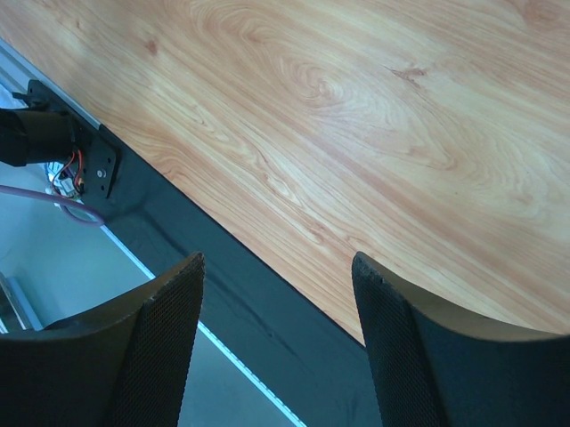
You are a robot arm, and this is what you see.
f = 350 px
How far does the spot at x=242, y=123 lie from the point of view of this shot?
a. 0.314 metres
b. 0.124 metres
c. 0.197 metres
a
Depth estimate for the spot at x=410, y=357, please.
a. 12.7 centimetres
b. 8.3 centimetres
b
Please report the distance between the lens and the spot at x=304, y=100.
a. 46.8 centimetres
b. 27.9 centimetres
b
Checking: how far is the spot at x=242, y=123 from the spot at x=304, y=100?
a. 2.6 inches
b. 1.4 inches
a
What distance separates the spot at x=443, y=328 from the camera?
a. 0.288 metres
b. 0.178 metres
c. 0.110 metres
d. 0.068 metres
d
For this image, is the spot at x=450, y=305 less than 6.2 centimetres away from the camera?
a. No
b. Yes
a
